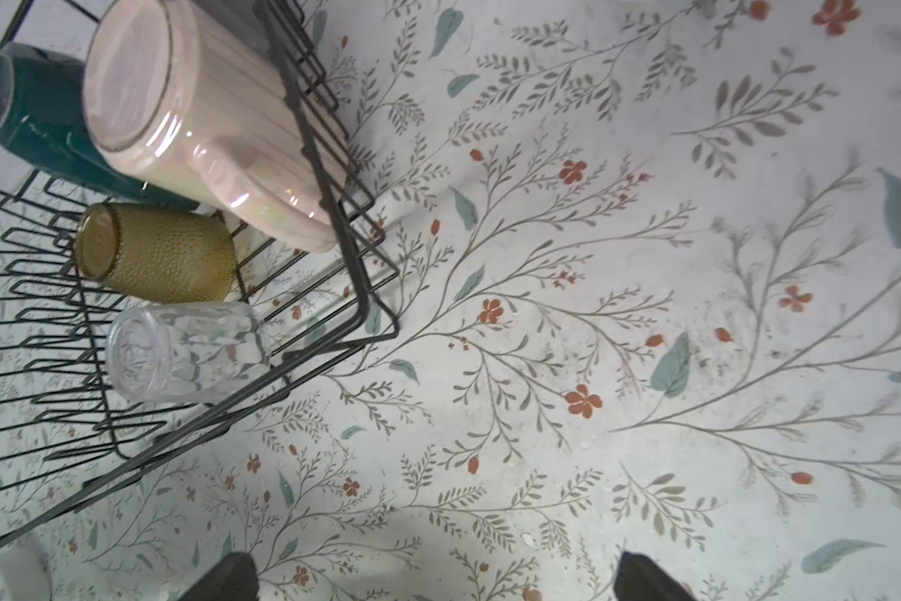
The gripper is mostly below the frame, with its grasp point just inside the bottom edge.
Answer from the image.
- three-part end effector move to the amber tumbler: 19.5 cm to the left, then 1.7 cm up, then 21.3 cm forward
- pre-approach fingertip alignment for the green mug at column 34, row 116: 26.0 cm to the left, then 9.6 cm up
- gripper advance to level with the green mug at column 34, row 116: 22.8 cm
